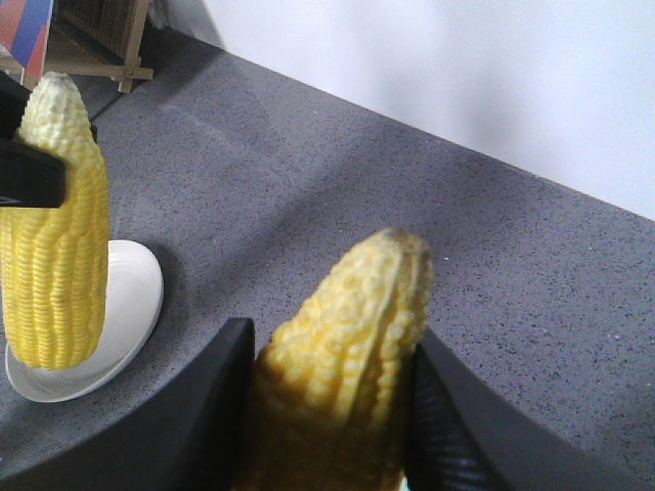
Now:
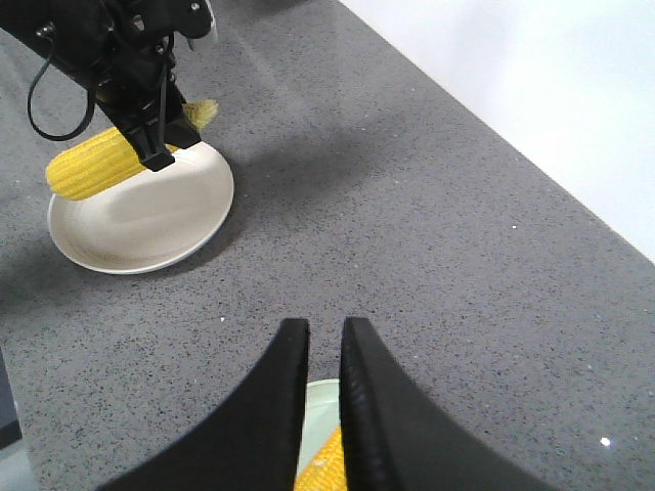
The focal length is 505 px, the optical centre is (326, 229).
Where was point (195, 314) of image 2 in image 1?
hidden
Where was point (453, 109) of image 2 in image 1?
[358, 115]
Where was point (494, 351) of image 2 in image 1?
hidden
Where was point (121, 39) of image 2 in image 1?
moved
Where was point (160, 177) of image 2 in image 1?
hidden
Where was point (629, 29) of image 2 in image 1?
out of view
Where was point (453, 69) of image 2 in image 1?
[340, 78]
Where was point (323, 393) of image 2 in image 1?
hidden
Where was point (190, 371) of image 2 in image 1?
hidden
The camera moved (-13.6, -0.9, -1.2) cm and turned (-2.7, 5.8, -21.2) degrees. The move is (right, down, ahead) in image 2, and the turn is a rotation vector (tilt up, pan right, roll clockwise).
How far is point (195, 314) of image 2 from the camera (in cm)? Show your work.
In image 1: hidden, so can't triangulate
Depth by eye ≈ 48.4 cm
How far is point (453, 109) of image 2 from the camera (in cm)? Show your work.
In image 1: (358, 115)
Lens distortion: small
Corrected for the turn = (358, 115) rotated by (2.7, -5.8, 21.2) degrees = (352, 101)
Disparity in x = 352 − 453 = -101 px
Pixels from centre = 352 − 326 = 26 px
Depth = (focal length × move right − pixels from centre × move ahead) ÷ disparity = (505 × (-13.6) − 26 × (-1.2)) ÷ (-101) = (-6868 − (-31.2)) ÷ (-101) = -6836.8 ÷ (-101) = 67.7 cm
